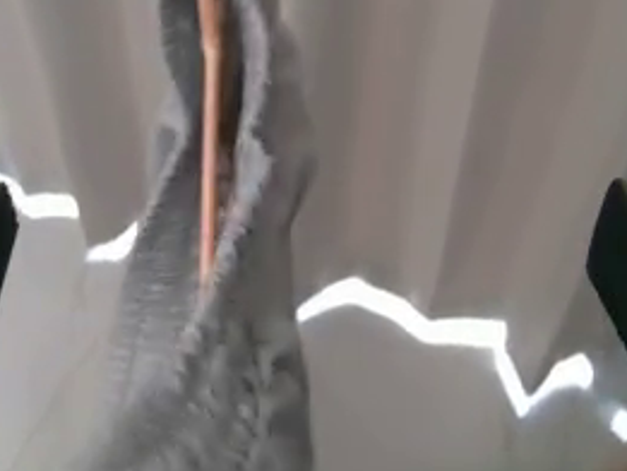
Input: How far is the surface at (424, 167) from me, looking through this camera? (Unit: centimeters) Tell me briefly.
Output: Looking through the camera, the surface at (424, 167) is about 114.6 centimeters away.
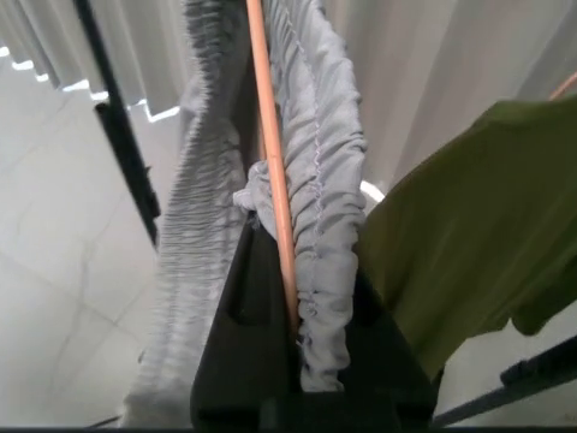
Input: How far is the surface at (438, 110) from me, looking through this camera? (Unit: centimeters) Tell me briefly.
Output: Looking through the camera, the surface at (438, 110) is about 112.1 centimeters away.
